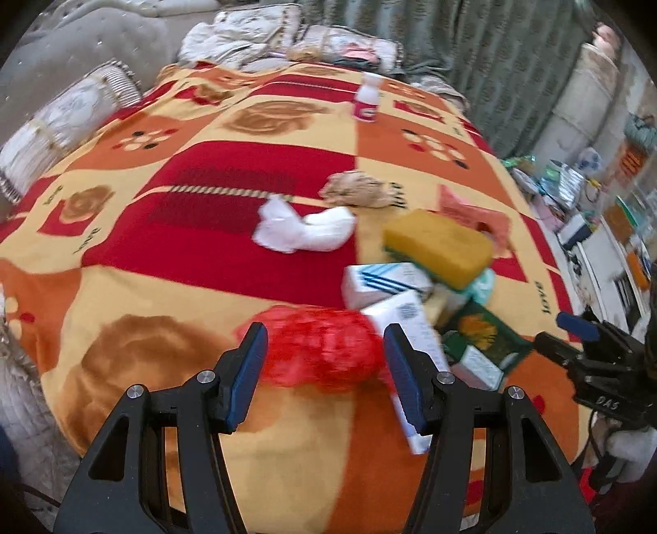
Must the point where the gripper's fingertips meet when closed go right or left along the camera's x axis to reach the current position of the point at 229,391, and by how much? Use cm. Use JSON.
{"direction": "left", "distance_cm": 3.1}

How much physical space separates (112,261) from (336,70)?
963 mm

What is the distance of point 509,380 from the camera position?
0.625 ft

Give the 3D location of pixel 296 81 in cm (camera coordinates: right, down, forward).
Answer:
(-8.3, -52.7, 57.0)

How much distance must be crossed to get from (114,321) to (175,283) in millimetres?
72

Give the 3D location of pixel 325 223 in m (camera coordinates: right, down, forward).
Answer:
(-0.001, -0.040, 0.225)

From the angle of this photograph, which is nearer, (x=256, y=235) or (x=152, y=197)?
(x=256, y=235)

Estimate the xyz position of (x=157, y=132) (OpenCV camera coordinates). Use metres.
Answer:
(-0.398, -0.323, 0.437)

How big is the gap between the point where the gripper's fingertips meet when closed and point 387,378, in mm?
66

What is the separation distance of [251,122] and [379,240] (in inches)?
12.26

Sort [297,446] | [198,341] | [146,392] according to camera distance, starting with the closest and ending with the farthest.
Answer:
1. [146,392]
2. [297,446]
3. [198,341]

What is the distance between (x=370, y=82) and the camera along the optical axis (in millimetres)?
387

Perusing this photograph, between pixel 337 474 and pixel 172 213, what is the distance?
0.29 m

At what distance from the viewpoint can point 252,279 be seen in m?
0.21

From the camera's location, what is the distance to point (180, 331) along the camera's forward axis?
172 millimetres

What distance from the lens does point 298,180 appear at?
0.30 metres

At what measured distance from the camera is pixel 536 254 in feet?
1.05

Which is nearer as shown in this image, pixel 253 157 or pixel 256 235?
pixel 256 235

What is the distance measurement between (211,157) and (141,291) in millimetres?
214

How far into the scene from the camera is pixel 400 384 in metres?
0.09

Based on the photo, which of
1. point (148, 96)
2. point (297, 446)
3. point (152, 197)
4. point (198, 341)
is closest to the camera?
point (297, 446)

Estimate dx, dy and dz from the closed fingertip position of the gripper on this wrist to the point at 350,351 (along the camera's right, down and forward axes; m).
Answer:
(0.015, 0.016, 0.019)

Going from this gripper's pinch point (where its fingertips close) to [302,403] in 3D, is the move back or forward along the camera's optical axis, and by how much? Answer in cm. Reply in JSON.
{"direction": "forward", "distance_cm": 3.0}

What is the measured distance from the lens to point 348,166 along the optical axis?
0.34m

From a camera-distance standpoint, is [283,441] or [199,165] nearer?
[283,441]

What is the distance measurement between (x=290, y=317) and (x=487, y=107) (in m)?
2.38

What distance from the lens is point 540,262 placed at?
31.0cm
